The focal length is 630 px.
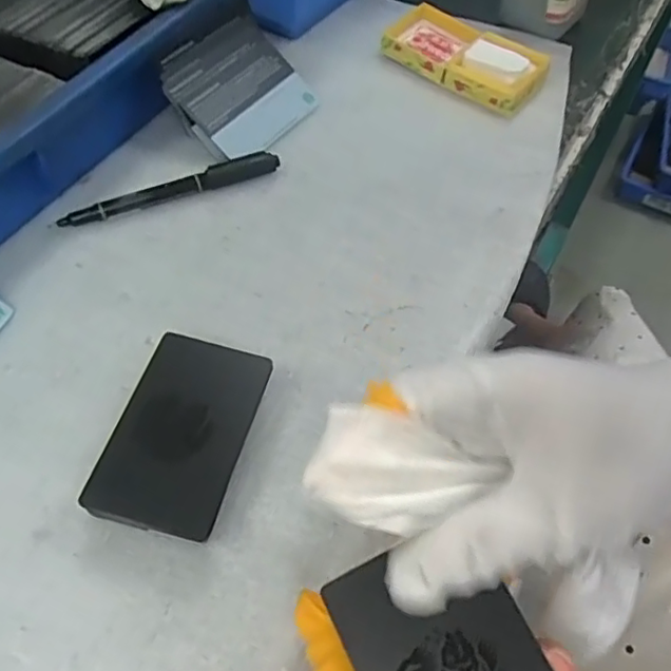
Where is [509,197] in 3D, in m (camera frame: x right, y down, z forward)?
(0.104, -0.083, 0.380)

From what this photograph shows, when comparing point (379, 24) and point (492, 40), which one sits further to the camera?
point (379, 24)

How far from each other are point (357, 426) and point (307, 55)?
33.8 centimetres

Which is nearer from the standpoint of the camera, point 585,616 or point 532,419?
point 532,419

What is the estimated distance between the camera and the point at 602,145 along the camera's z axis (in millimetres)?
1459

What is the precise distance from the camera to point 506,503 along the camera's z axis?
0.191 metres

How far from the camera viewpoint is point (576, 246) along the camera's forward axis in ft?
4.362

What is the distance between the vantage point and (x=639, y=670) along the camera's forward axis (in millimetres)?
387

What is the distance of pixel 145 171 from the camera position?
0.389 metres

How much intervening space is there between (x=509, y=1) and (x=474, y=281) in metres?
0.256

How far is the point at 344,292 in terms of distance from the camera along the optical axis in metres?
0.340

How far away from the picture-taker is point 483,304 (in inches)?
13.48

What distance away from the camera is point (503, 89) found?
0.416 meters

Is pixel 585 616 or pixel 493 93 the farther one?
pixel 493 93

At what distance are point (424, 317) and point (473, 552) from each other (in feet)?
0.525

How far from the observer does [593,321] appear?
2.075 feet

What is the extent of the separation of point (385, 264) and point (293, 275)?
0.051 metres

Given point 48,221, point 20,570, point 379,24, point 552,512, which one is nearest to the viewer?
point 552,512

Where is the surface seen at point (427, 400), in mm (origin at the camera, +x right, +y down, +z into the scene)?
(28, 20, 194)

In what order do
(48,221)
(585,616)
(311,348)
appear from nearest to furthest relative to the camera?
(585,616) < (311,348) < (48,221)

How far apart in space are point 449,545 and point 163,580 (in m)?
0.130

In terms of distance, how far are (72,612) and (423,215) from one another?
268 mm

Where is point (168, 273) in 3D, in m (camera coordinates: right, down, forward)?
(-0.091, -0.034, 0.345)
